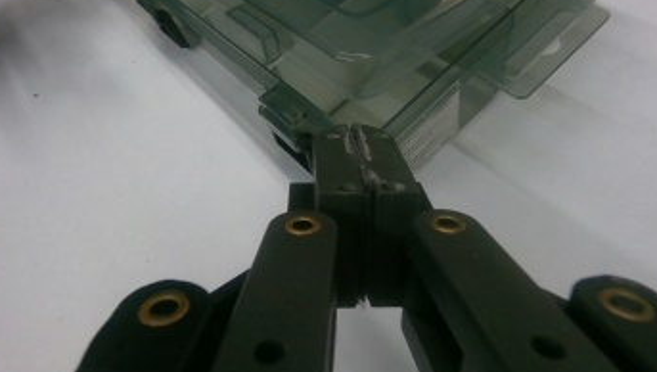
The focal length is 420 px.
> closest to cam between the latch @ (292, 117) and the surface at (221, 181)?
It looks like the latch @ (292, 117) is nearer.
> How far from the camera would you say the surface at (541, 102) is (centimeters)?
Approximately 15.7cm.
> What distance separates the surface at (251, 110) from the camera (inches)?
Approximately 7.5in.
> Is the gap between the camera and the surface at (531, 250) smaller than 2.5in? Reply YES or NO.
NO
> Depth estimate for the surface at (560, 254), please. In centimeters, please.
Roughly 13.0cm from the viewpoint.
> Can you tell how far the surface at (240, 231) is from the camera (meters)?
Somewhere near 0.161m.
